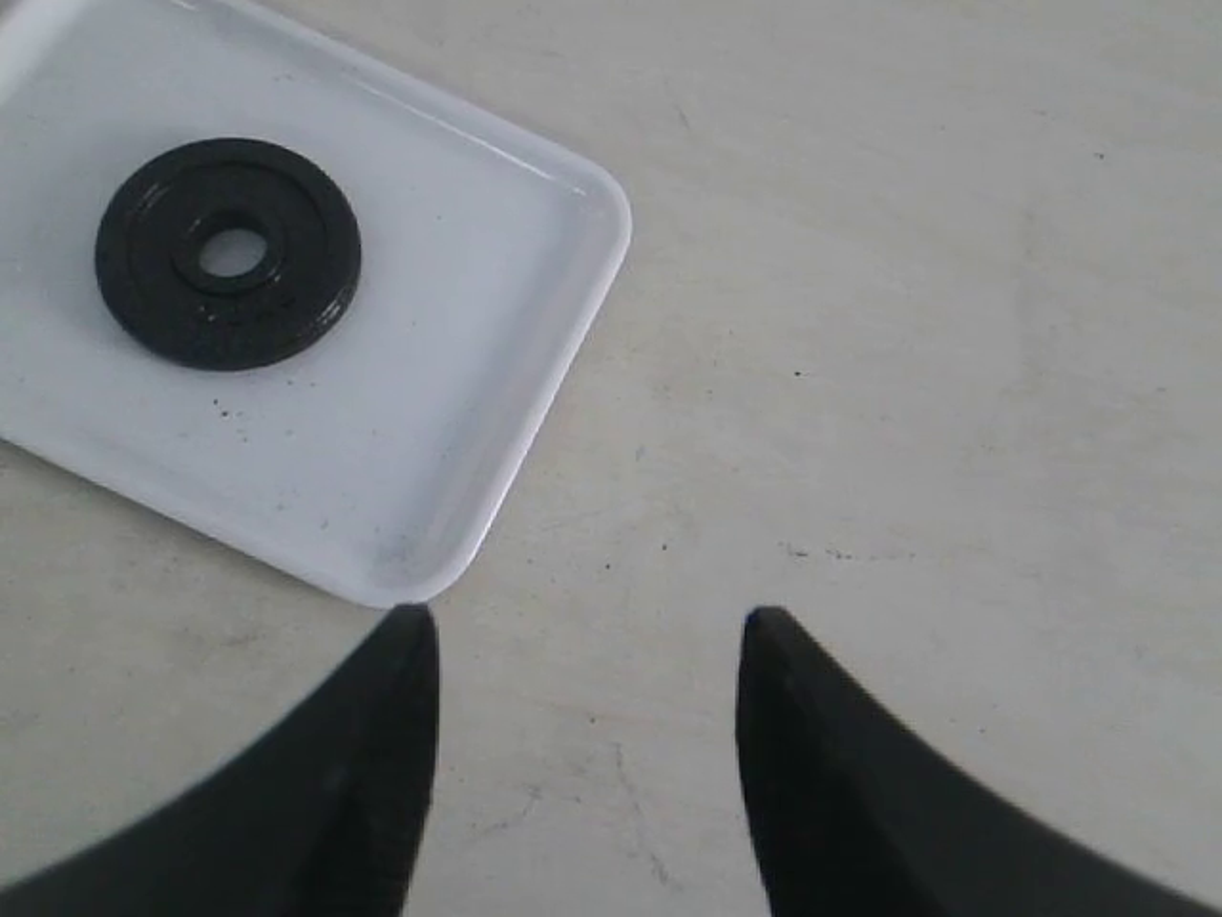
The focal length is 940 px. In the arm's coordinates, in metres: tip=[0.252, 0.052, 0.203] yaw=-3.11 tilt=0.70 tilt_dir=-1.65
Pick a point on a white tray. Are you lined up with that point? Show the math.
White tray: at (354, 463)
Spot straight below the gripper: (533, 721)
Error right in the picture ≈ -0.066 m
Error up in the picture ≈ 0.086 m
Picture right, in the arm's axes = (cos(yaw), sin(yaw)) = (cos(-3.11), sin(-3.11)) = (-1.000, -0.032)
Picture up, in the arm's axes = (-sin(yaw), cos(yaw)) = (0.032, -1.000)
Move = error right × picture right + error up × picture up = -0.066 × (-1.000, -0.032) + 0.086 × (0.032, -1.000) = (0.069, -0.084) m
New position = tip + move = (0.252, 0.052) + (0.069, -0.084) = (0.321, -0.032) m
Length of the move = √(0.069² + (-0.084)²) = 0.109 m
Lined up (within 0.02 m)? 0.109 ≥ 0.02, so no
